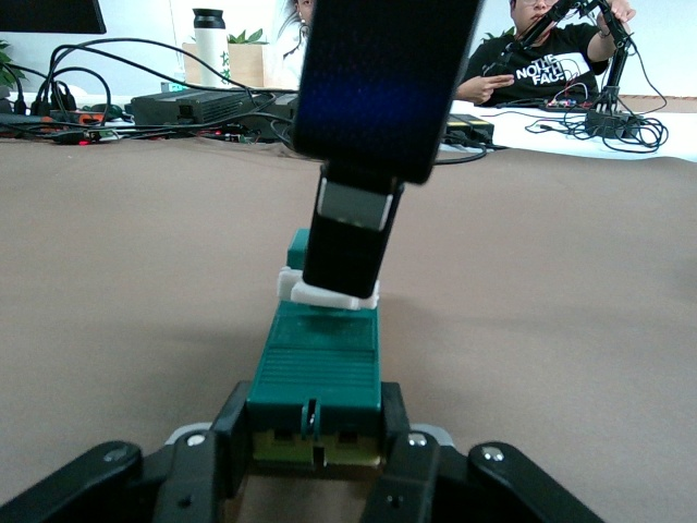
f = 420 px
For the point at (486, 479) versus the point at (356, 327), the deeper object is the point at (356, 327).
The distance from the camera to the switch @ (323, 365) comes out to 14.7 cm.
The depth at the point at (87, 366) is 18.9 cm.
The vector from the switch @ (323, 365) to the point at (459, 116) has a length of 73.1 cm.
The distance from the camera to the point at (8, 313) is 22.5 cm.
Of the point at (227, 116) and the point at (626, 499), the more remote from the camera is the point at (227, 116).
